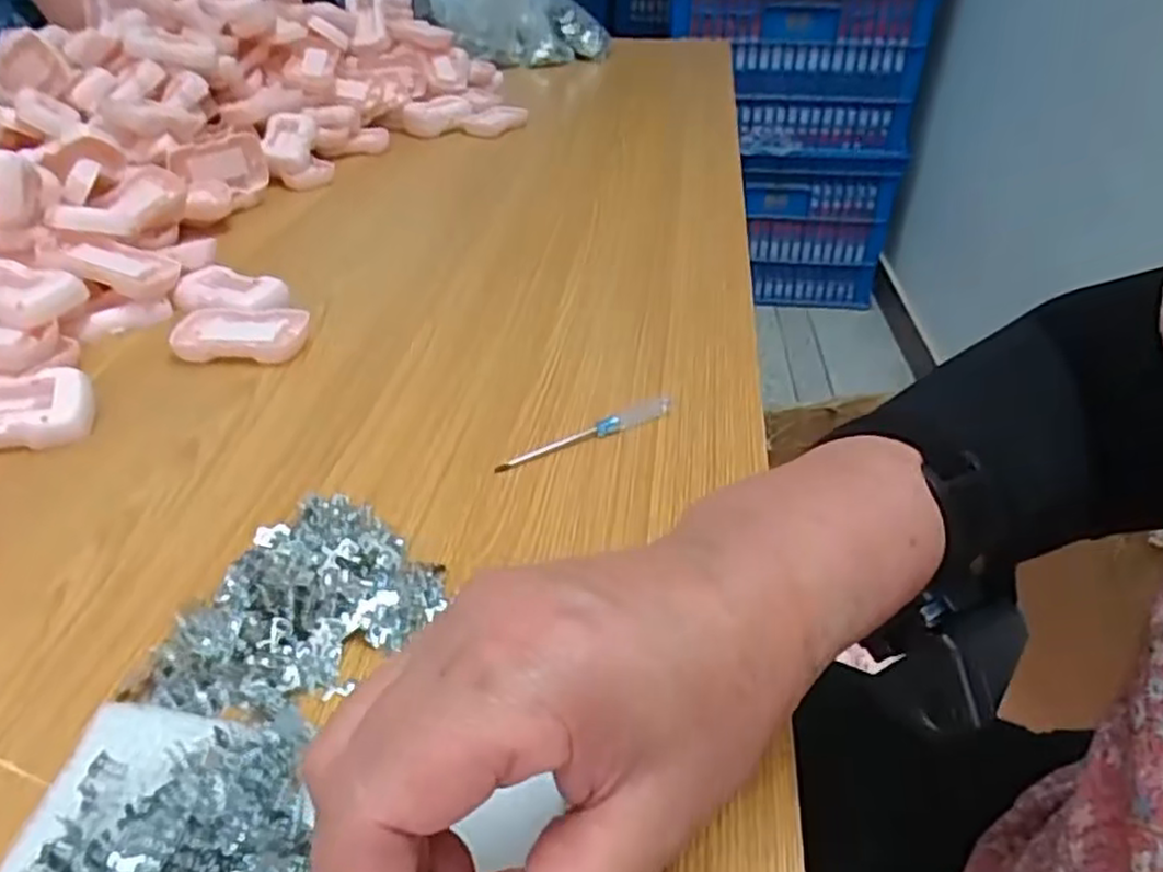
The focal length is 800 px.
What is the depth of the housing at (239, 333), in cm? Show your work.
Opposite edges: (169, 335), (308, 335)
Actual span parallel to the image plane ≈ 10.0 cm
Span in the image = 308 - 169 = 139 px
Distance from the camera = focal length * actual span / span in the image = 800 * 10.0 / 139 = 57.6 cm
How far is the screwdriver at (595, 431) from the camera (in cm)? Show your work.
Opposite edges: (495, 467), (670, 404)
Actual span parallel to the image plane ≈ 11.3 cm
Span in the image = sqrt((670 - 495)^2 + (467 - 404)^2) = 186 px
Distance from the camera = focal length * actual span / span in the image = 800 * 11.3 / 186 = 48.6 cm
